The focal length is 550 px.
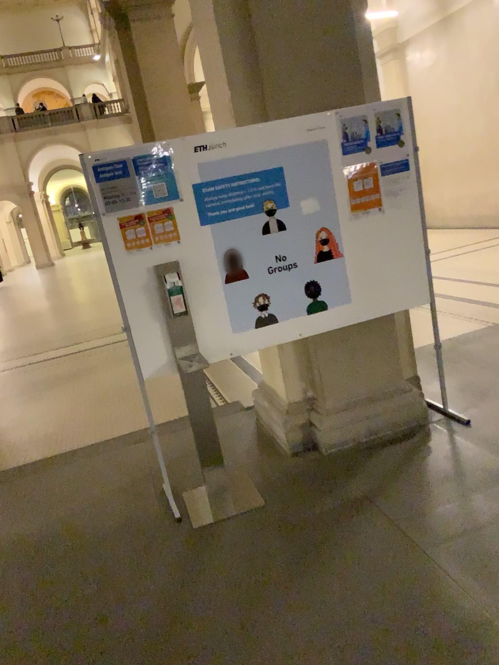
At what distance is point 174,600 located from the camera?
2.33 meters

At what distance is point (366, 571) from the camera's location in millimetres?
2270

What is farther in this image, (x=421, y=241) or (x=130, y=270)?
(x=421, y=241)

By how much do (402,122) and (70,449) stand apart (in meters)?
3.29

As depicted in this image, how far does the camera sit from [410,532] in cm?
246

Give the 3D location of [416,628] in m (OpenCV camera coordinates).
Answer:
(0.59, 1.07, 1.94)

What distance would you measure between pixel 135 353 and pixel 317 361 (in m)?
1.12

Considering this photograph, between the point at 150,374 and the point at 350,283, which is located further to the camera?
the point at 350,283

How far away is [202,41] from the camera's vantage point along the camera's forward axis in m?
3.09

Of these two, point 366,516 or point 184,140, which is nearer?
point 366,516

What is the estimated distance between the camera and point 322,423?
10.9 ft

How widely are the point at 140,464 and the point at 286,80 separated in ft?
8.38

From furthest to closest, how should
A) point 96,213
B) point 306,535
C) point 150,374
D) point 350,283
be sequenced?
point 350,283, point 150,374, point 96,213, point 306,535

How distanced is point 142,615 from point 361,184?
243 cm

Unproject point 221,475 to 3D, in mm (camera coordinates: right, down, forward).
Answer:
(-165, 906, 3312)

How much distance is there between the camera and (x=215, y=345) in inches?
120

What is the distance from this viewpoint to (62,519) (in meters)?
3.20

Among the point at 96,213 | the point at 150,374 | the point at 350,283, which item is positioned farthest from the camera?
the point at 350,283

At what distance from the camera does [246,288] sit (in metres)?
3.04

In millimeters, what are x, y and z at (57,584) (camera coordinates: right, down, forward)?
(-904, 1227, 2598)

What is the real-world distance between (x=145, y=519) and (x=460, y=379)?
245cm

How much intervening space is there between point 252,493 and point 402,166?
205 centimetres

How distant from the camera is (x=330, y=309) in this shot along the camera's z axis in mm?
3199
